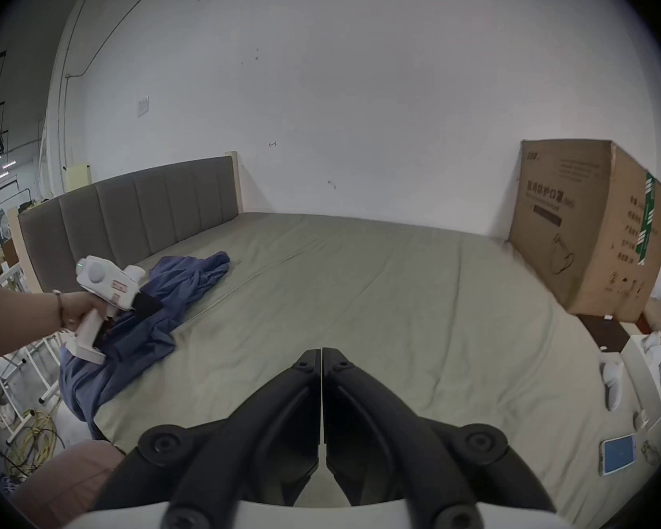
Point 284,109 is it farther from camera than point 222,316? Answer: Yes.
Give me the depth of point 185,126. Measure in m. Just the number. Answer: 1.166
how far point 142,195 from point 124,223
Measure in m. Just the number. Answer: 0.135
